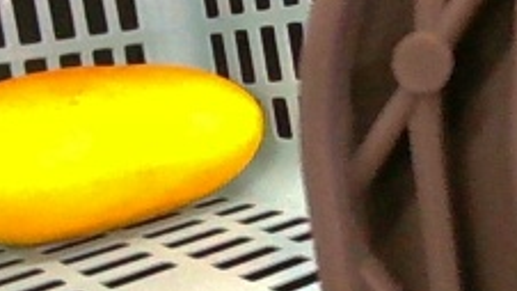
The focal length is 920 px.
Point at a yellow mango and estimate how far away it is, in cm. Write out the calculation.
Location: (76, 152)
Opposite edges: (68, 70), (96, 232)
Apparent size = sqrt((96 - 68)^2 + (232 - 70)^2) = 164 px
Real size ≈ 5.6 cm
Distance = focal length * real size / apparent size = 920 * 5.6 / 164 = 31.4 cm
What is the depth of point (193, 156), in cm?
31.8
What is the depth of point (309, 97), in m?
0.07
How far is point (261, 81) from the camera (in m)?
0.35
